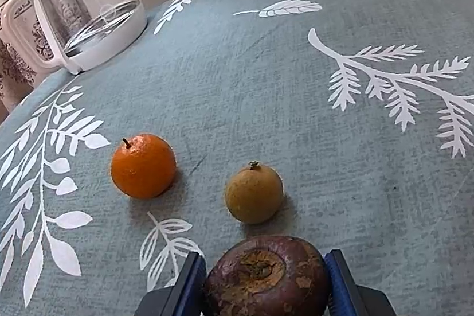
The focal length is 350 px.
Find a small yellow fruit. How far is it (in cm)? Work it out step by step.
Location: (253, 194)
Edges: (231, 213), (278, 175)
Size in pixels = sqrt((278 - 231)**2 + (213 - 175)**2) = 60 px
Physical size ~ 2.8 cm
Depth = focal length * physical size / size in pixels = 350 * 2.8 / 60 = 16.3 cm
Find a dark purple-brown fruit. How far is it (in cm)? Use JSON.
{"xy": [266, 292], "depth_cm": 10.0}
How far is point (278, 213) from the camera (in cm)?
16.9
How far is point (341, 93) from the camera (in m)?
0.214
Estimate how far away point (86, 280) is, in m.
0.180
